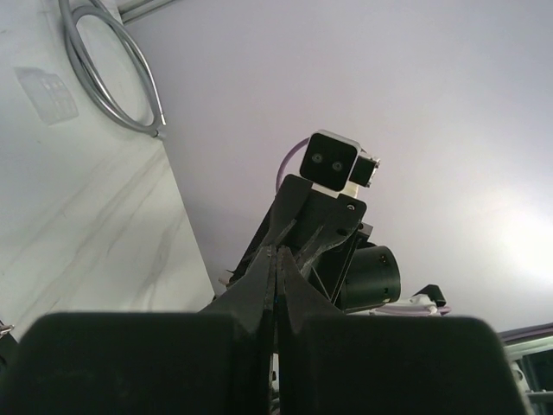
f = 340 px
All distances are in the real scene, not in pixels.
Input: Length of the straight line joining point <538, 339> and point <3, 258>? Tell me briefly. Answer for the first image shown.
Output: roughly 0.98 metres
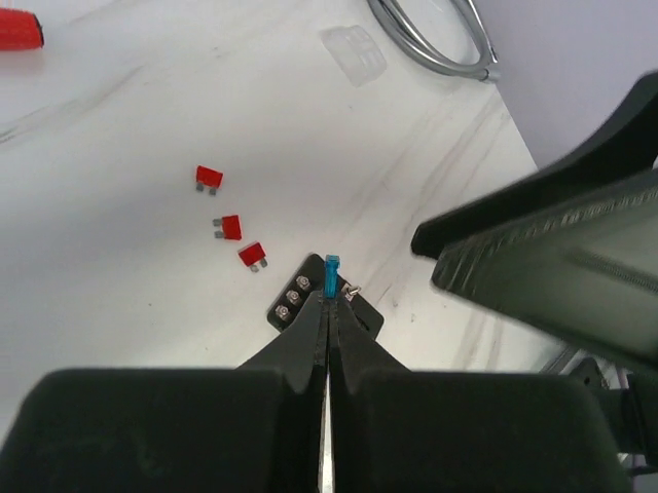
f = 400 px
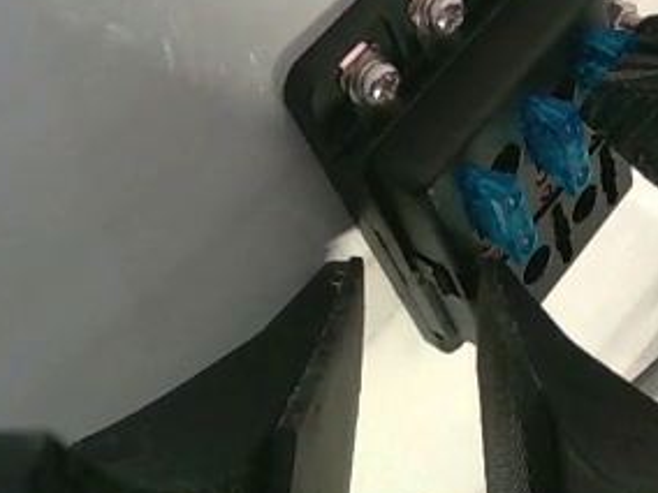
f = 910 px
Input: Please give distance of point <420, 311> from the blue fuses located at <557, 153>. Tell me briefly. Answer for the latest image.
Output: Best guess: 0.04 metres.
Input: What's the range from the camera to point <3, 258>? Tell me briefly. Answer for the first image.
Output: About 0.32 metres.
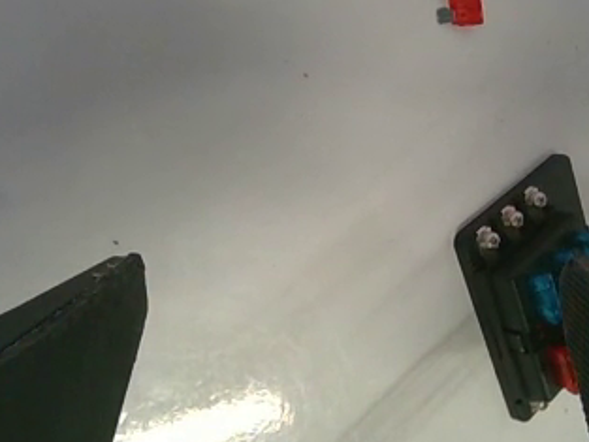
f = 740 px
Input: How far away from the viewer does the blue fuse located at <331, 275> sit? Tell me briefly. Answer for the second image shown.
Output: 0.14 metres.
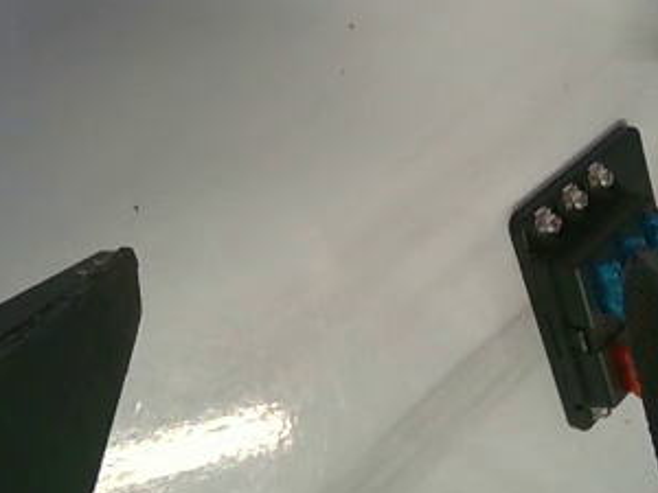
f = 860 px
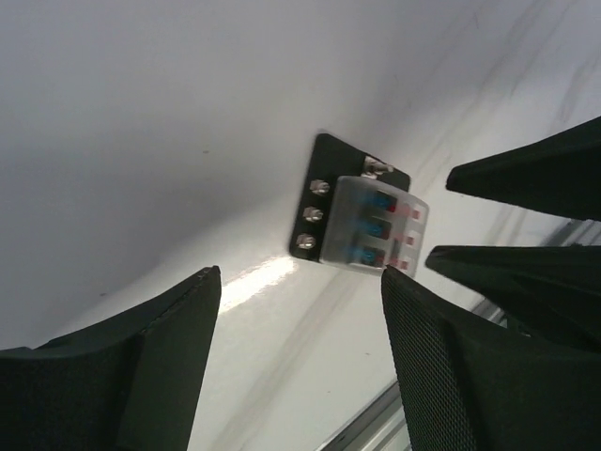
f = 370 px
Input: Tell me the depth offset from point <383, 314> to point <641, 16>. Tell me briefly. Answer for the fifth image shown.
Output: The gap is 0.06 metres.
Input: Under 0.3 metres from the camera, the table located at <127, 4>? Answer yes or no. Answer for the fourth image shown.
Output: Yes
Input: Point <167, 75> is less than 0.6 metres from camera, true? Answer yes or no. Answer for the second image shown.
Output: Yes
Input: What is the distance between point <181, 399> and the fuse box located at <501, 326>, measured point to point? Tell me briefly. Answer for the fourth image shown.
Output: About 0.12 metres apart.
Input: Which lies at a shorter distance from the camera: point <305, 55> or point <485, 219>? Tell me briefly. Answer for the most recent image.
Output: Point <305, 55> is nearer the lens.
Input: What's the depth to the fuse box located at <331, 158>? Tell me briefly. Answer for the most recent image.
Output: 0.21 metres.
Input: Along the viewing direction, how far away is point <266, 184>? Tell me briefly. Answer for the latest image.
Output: It's 0.19 metres away.
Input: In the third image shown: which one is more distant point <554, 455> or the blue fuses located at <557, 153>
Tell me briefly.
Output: It would be the blue fuses located at <557, 153>.
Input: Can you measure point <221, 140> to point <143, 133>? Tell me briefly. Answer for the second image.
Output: Looks like 0.06 metres.
